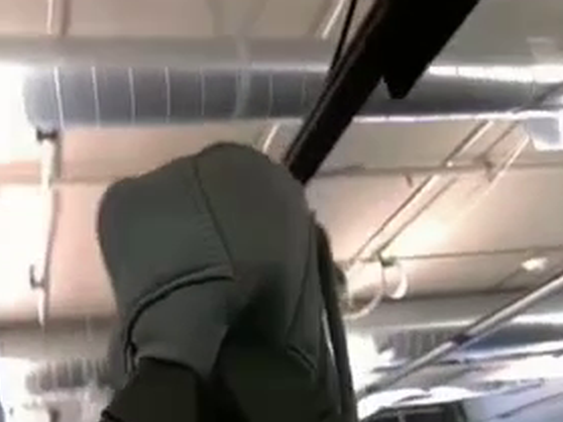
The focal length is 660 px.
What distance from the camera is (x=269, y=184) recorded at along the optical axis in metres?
0.112

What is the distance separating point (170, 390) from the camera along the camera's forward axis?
7.7cm

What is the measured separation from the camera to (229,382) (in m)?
0.082

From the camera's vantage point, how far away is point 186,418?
2.76 inches

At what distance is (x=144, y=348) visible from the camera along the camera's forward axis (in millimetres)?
94

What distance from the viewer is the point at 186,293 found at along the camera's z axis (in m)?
0.097

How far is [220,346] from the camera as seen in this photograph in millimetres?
93

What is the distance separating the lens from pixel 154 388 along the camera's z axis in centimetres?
7.7

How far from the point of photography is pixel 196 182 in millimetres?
108
